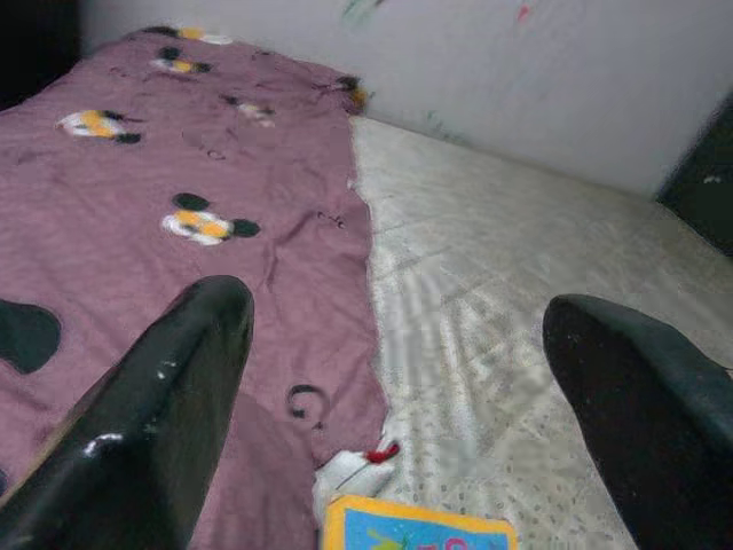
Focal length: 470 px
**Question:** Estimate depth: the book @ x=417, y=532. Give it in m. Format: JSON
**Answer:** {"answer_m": 0.413}

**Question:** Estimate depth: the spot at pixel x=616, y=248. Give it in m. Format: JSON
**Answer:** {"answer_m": 1.154}

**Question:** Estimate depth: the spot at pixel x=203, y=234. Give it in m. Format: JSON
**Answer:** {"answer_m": 0.662}

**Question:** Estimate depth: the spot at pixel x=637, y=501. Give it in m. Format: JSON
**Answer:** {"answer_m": 0.071}

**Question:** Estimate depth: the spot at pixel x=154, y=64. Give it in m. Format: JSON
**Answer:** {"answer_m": 1.079}

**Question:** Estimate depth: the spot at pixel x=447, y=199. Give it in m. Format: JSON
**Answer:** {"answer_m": 1.073}

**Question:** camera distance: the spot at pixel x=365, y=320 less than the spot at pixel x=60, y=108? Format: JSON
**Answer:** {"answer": true}

